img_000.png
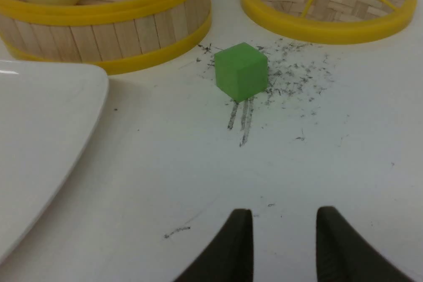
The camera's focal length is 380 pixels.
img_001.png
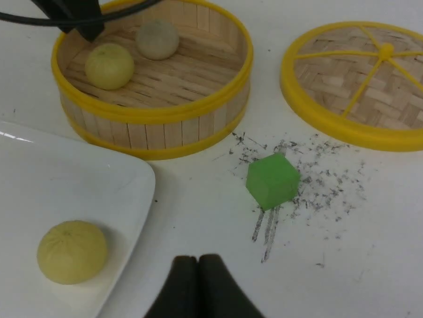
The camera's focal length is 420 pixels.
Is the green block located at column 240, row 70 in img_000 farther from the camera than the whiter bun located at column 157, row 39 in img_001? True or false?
False

